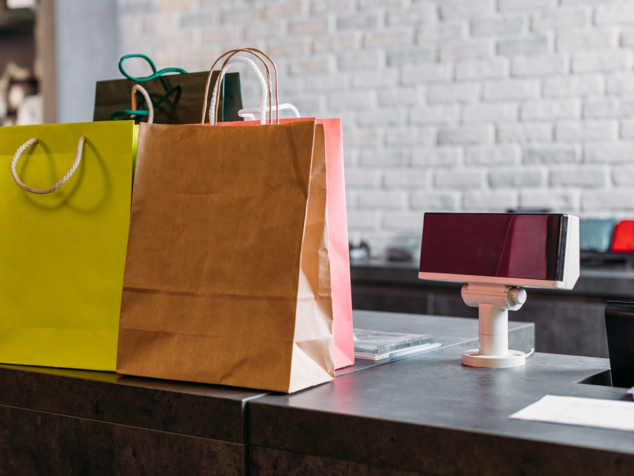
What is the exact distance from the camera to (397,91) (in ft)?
9.87

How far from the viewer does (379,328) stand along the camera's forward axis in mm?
1390

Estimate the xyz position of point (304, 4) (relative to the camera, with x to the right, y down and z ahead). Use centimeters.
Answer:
(-6, -102, 323)

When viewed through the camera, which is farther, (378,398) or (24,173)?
(24,173)

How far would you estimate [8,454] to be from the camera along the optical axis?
102cm

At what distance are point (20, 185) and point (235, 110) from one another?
0.35 meters

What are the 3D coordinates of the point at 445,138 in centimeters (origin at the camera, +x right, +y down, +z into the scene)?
(50, -39, 290)

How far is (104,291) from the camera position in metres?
0.99

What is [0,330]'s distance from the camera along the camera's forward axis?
3.47ft

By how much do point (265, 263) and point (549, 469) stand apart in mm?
378

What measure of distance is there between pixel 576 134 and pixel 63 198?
2.10m

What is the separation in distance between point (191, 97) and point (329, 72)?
80.3 inches

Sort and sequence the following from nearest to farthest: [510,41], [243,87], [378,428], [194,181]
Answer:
1. [378,428]
2. [194,181]
3. [510,41]
4. [243,87]

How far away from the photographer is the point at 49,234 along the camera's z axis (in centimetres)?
103

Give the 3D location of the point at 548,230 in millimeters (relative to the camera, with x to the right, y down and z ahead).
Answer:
(296, -9, 947)

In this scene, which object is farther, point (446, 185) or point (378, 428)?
point (446, 185)

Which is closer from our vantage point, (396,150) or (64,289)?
(64,289)

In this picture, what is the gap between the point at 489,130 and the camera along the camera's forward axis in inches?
111

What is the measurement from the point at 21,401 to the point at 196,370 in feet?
0.94

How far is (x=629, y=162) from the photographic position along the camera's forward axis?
2.56 m

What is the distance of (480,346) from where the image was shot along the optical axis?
104 centimetres

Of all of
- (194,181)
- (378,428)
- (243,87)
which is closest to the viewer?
(378,428)

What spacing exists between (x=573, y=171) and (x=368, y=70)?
3.08 ft
